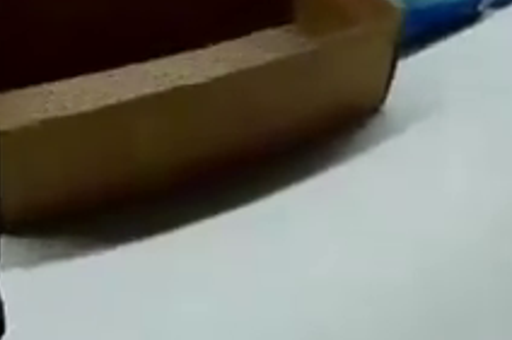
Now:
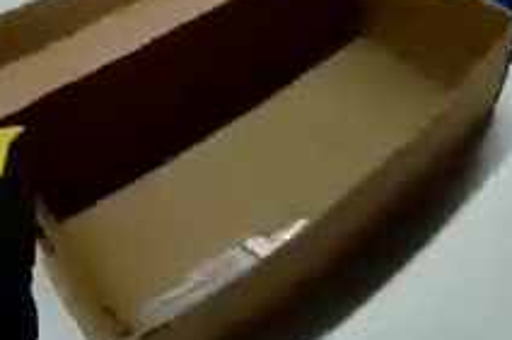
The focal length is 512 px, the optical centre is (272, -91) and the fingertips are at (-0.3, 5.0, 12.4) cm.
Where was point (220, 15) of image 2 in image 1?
out of view
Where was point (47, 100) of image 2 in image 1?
out of view
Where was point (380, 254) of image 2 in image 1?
[241, 182]
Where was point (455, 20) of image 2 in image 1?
[357, 9]
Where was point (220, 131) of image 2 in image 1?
[137, 64]
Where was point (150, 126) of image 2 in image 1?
[78, 39]
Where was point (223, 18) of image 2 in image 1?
out of view
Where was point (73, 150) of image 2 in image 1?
[7, 39]
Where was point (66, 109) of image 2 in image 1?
[9, 4]
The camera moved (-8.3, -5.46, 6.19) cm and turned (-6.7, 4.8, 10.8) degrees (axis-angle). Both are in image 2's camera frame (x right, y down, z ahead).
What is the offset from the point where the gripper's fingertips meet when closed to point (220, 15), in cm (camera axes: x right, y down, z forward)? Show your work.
Match in image 1: out of view, so can't triangulate
Depth ≈ 32.8 cm
Right of the camera = (x - centre x) · depth / focal length = (220 - 272) · 32.8 / 512 = -3.3 cm
Down from the camera = (y - centre y) · depth / focal length = (15 - (-91)) · 32.8 / 512 = 6.8 cm
Offset = (right, down, depth) - fingertips = (-3.3, 6.8, 32.8) - (-0.3, 5.0, 12.4) = (-3.0, 1.8, 20.4) cm
Between the fingers? no
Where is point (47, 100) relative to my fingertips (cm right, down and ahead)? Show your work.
Match in image 1: out of view, so can't triangulate
Depth ≈ 25.7 cm
Right of the camera ≈ -12.8 cm
Down from the camera ≈ 10.9 cm
Offset = (right, down, depth) - fingertips = (-12.8, 10.9, 25.7) - (-0.3, 5.0, 12.4) = (-12.5, 5.9, 13.3) cm
Between the fingers? no
